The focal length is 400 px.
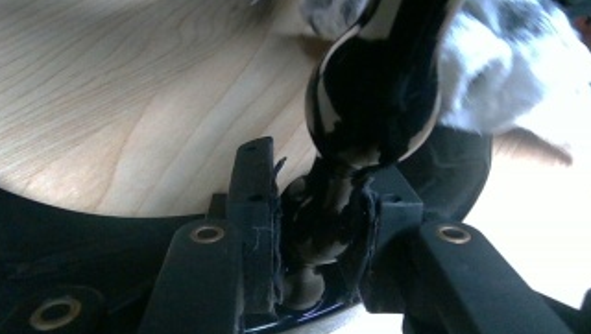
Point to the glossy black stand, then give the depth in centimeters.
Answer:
(370, 102), 6.6 centimeters

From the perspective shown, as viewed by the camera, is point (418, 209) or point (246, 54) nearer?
point (418, 209)

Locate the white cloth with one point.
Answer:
(506, 65)

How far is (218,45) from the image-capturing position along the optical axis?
0.613 ft

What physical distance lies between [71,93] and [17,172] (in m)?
0.04

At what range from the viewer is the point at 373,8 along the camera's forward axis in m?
0.06

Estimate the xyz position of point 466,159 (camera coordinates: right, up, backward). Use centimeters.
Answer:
(6.5, 0.3, -15.6)

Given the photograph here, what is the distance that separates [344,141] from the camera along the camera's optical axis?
0.233 ft

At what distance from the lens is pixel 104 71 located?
0.17 metres

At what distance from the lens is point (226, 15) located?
0.662 feet

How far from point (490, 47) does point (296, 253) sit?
0.08 meters

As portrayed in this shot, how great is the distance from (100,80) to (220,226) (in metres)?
0.12

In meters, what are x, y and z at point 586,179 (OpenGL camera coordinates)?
(0.122, -0.006, -0.172)

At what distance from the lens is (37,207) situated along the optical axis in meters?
0.11

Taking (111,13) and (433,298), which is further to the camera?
(111,13)

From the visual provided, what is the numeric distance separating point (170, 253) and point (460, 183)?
114mm

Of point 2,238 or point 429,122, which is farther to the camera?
point 2,238

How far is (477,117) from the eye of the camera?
0.12 meters

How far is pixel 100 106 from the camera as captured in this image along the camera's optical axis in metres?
0.15
